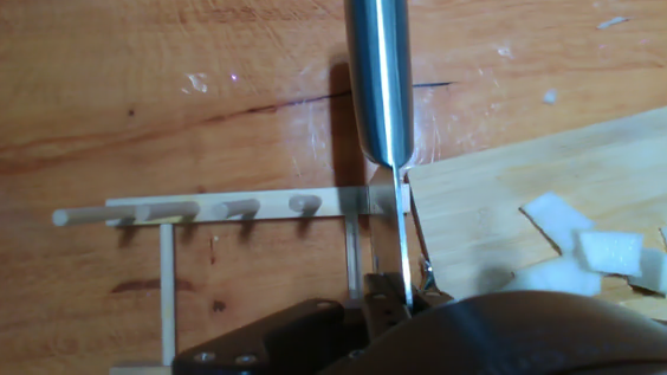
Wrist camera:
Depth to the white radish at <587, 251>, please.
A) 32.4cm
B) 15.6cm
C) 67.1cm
A
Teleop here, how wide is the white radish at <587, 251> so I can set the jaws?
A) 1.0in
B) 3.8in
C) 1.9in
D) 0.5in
A
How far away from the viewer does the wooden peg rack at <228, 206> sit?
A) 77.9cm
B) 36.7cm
B
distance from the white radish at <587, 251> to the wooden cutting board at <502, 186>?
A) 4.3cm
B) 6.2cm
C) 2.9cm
B
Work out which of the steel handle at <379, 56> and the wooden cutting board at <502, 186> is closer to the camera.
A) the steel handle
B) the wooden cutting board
A
